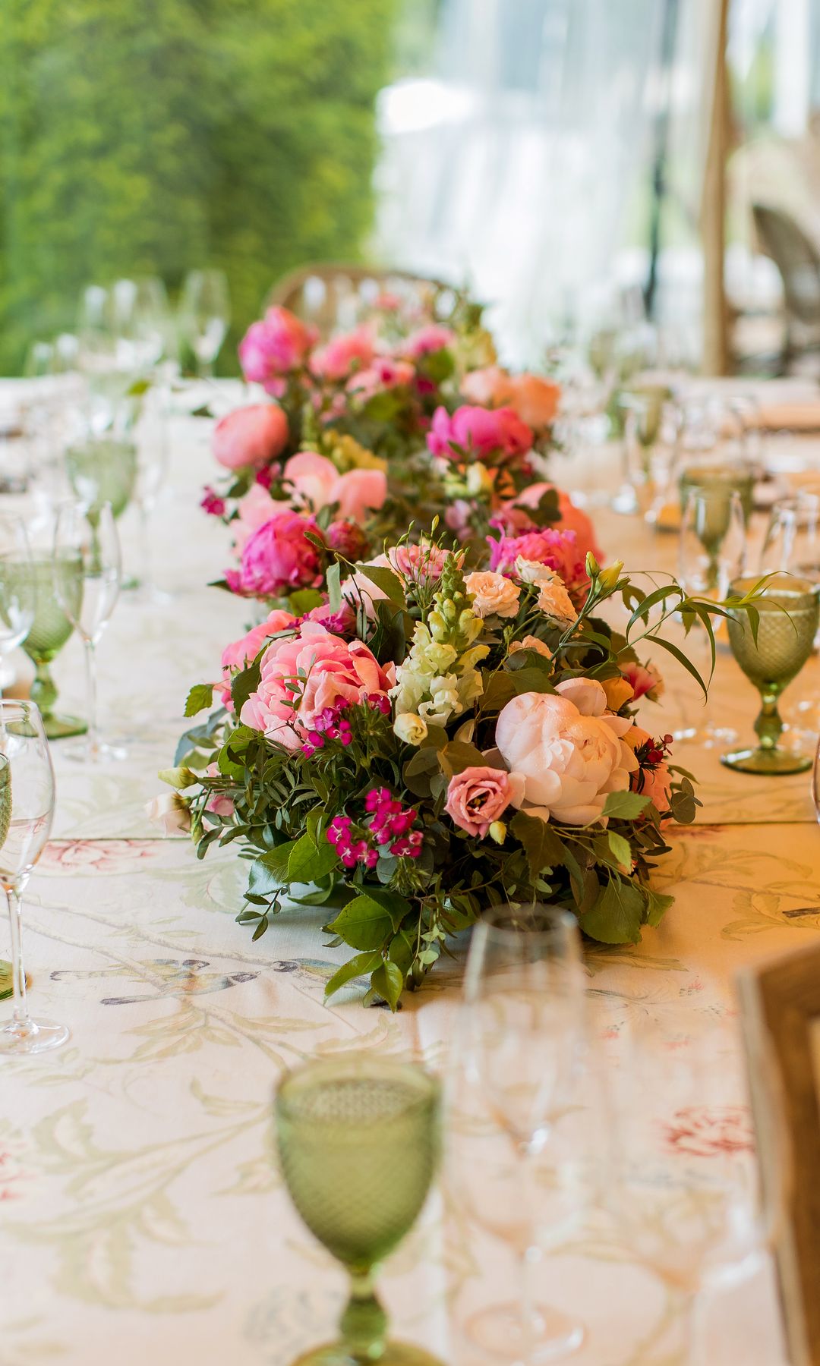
which nearer the textured green glass at [48, 630] vs the chair at [348, 293]: The textured green glass
the floral centerpiece at [443, 749] depth estimate: 152 cm
pixel [284, 914] compared to the wine glass at [92, 601], nearer: Pixel [284, 914]
pixel [794, 1000] camera depth: 127 cm
measured depth of pixel [521, 757]: 152 cm
pixel [556, 834] depth from viewpoint: 154 cm
